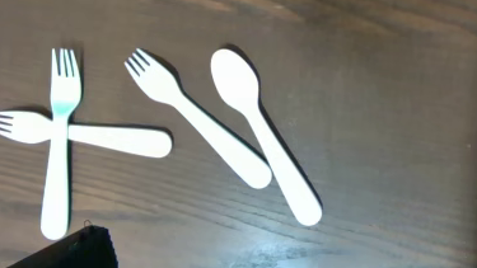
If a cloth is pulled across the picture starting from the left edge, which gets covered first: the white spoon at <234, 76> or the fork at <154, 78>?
the fork
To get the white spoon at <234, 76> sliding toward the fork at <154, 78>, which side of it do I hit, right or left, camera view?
right
